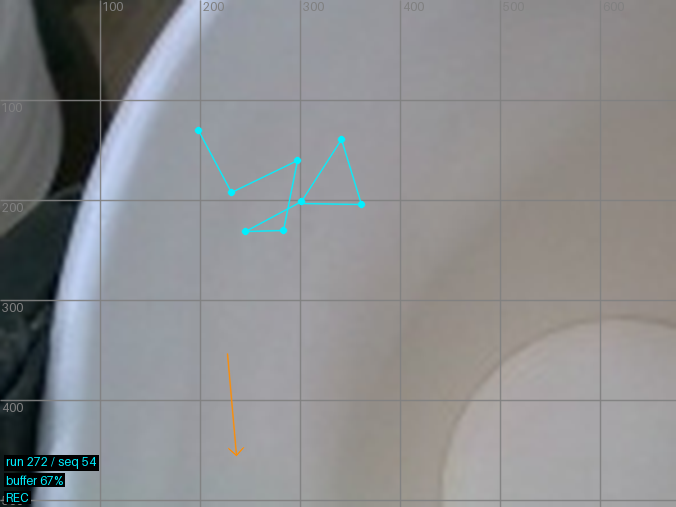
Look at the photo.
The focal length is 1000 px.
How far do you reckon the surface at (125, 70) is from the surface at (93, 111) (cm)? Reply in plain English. Estimated: 2.0cm.
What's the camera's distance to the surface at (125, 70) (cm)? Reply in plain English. I'd say 24.3cm.
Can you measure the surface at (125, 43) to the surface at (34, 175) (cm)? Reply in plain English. Roughly 5.3cm.
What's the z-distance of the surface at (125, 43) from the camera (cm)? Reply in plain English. Close to 24.6cm.
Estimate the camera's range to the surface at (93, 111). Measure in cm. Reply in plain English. Approximately 22.7cm.
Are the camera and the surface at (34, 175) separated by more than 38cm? no
